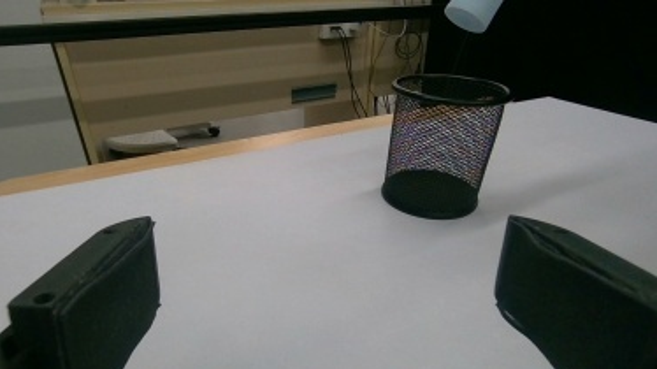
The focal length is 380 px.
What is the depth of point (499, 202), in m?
0.33
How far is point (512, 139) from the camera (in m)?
0.46
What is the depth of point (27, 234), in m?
0.30
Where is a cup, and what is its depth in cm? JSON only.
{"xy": [441, 146], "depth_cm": 28.6}
